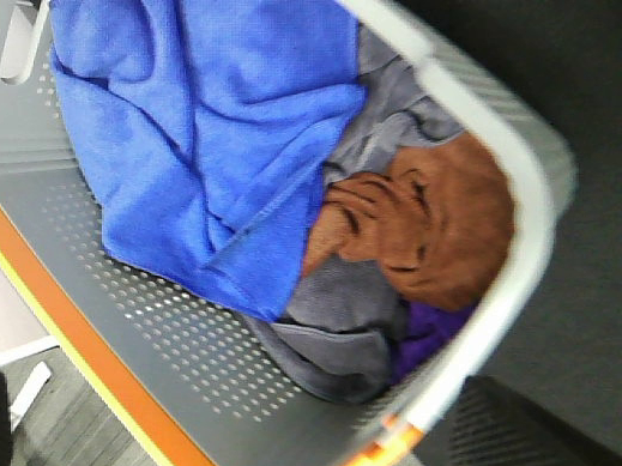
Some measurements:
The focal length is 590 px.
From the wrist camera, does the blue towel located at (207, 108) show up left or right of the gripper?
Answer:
Left.
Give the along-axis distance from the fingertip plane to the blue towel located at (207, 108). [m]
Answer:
Approx. 0.336 metres.
